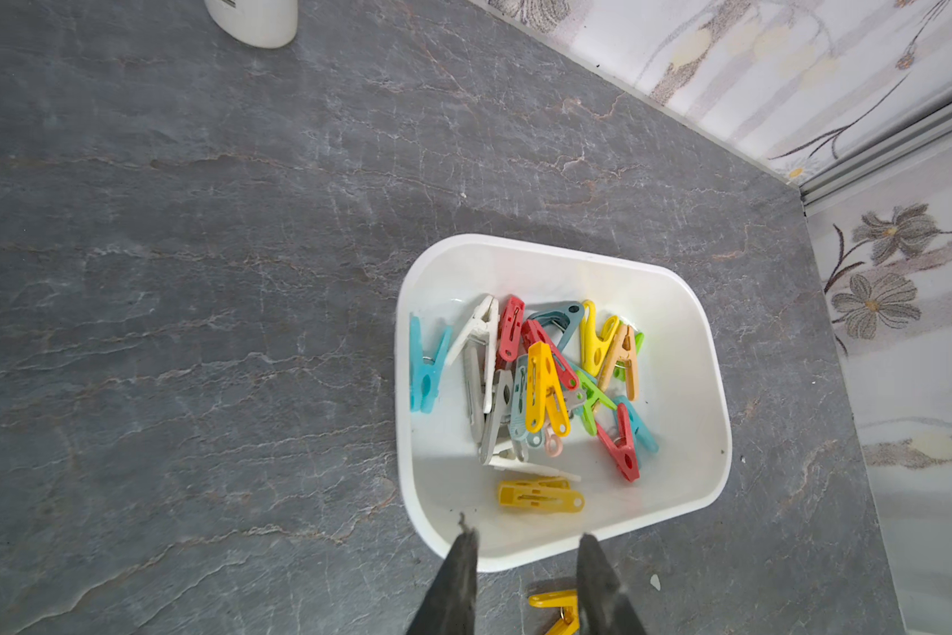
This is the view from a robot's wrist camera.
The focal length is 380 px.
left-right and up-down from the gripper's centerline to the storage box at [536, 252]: right 0.3 inches, up 1.0 inches
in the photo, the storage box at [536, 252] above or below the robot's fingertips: above
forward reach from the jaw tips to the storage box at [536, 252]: 6.6 inches
